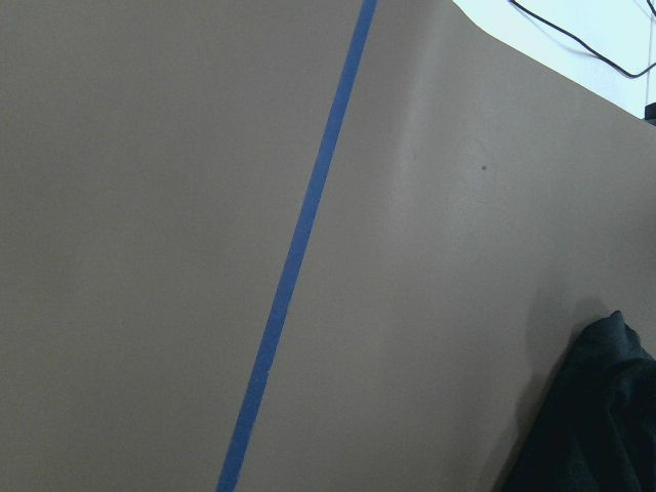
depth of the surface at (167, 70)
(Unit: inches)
Looks like 11.4 in.
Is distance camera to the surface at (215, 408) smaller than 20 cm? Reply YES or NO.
NO
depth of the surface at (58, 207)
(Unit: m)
The camera is 0.254 m from the surface at (58, 207).
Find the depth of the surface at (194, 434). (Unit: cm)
Depth: 25.6 cm.
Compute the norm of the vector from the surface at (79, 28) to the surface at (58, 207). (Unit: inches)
About 4.3 in, straight-line.
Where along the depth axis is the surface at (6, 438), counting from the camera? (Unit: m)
Depth: 0.227 m.
